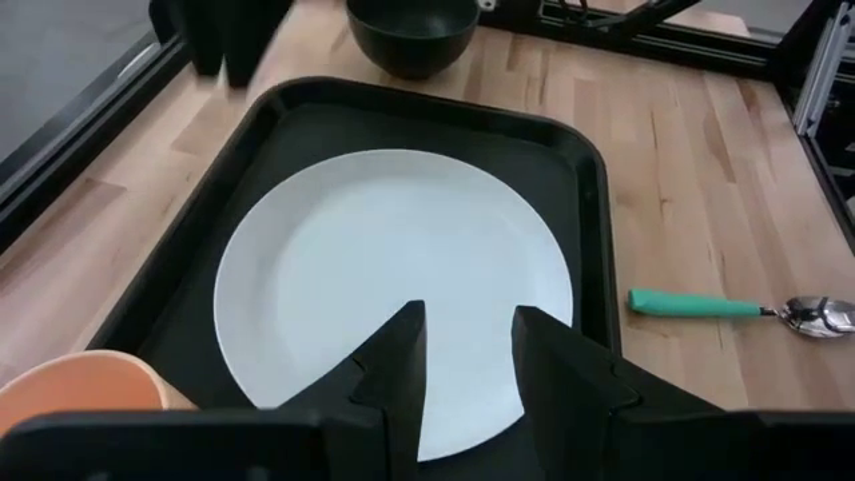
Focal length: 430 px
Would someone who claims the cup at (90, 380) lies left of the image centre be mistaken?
No
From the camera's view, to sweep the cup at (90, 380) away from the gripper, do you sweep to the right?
No
